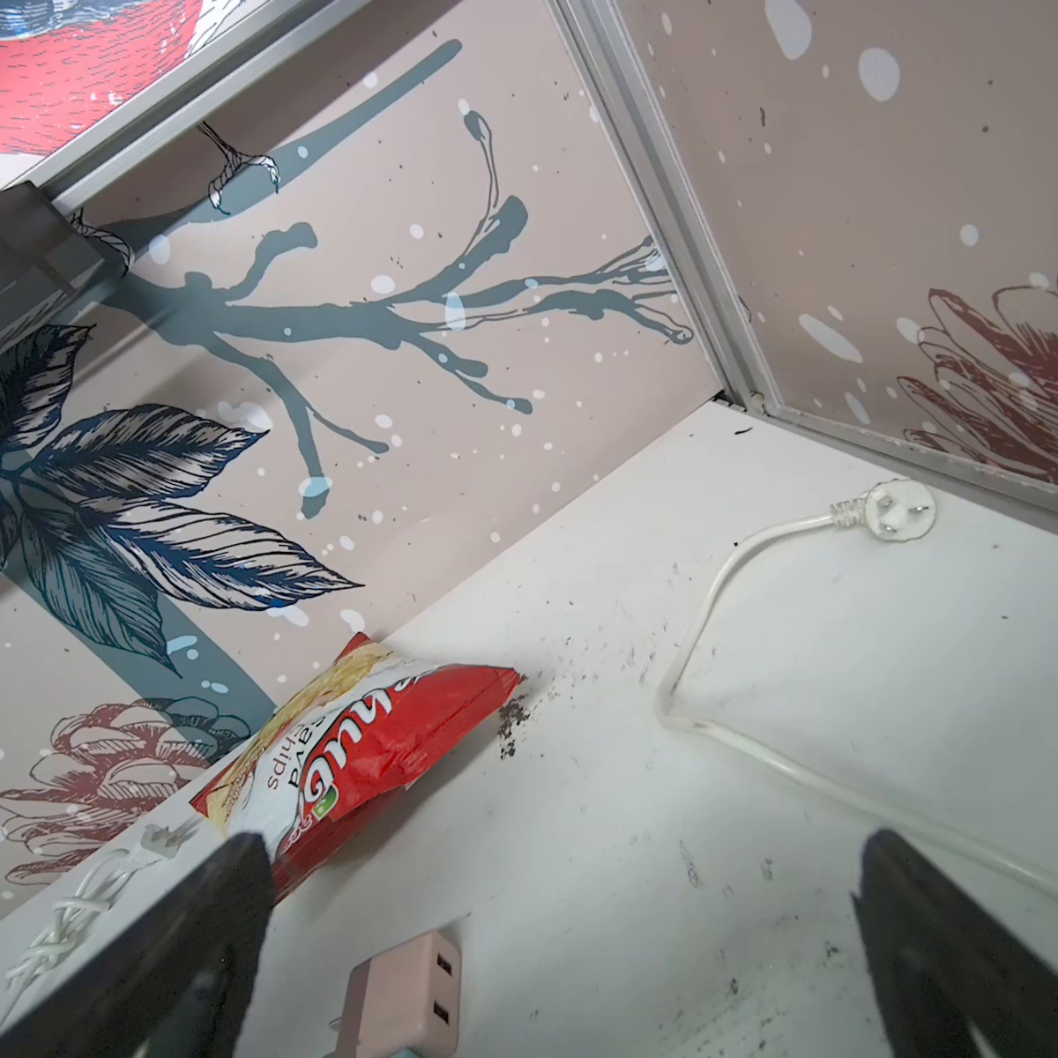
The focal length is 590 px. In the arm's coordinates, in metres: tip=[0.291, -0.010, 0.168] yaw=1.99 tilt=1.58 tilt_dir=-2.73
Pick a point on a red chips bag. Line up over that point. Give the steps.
Red chips bag: pixel (387, 711)
Going straight down, the gripper lands: below the picture
Gap right in the picture ≈ -0.175 m
Gap up in the picture ≈ 0.214 m
Picture right, in the arm's axes = (cos(yaw), sin(yaw)) = (cos(1.99), sin(1.99)) = (-0.407, 0.913)
Picture up, in the arm's axes = (-sin(yaw), cos(yaw)) = (-0.913, -0.407)
Move = gap right × picture right + gap up × picture up = -0.175 × (-0.407, 0.913) + 0.214 × (-0.913, -0.407) = (-0.124, -0.247) m
New position = tip + move = (0.291, -0.010) + (-0.124, -0.247) = (0.167, -0.257) m
Distance to move = √((-0.124)² + (-0.247)²) = 0.276 m
Lined up before the move (within 0.02 m)? 0.276 ≥ 0.02, so no
